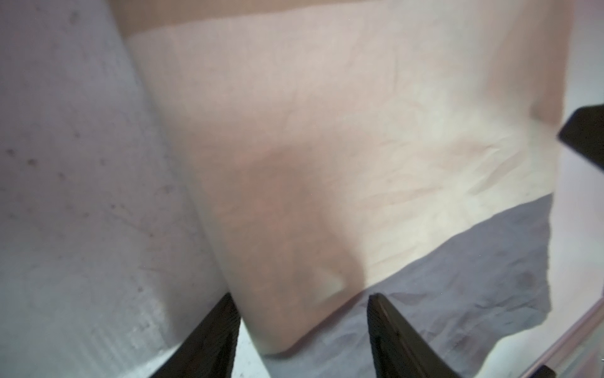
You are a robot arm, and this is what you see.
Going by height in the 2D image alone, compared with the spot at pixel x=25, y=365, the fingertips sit higher.
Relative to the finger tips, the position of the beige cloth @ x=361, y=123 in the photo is higher.
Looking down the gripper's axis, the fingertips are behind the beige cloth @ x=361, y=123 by 2.1 cm.
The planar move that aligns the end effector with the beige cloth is 2.3 cm to the right and 7.1 cm up.
